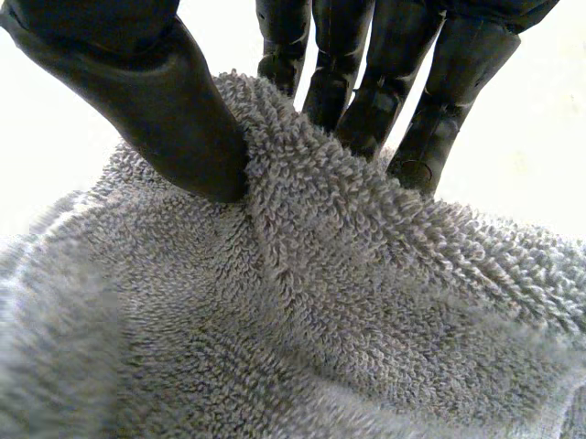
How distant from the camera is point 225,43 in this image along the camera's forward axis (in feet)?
2.476

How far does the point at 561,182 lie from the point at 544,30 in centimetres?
20.7

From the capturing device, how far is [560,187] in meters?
0.480

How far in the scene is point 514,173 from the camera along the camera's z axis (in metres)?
0.517

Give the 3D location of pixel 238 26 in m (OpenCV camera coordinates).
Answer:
(-0.107, -0.397, 0.750)

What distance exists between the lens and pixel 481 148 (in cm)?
54.5

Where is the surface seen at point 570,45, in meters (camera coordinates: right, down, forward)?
(0.365, -0.222, 0.464)

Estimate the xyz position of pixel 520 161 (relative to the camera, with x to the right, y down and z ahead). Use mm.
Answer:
(329, -79, 510)

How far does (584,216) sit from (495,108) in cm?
18.9

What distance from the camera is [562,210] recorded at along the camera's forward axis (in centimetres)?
47.9

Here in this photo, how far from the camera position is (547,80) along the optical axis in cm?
48.3

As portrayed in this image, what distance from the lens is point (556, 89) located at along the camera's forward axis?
1.564ft

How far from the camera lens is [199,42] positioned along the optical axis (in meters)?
0.719

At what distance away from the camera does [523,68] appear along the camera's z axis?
50.0 cm
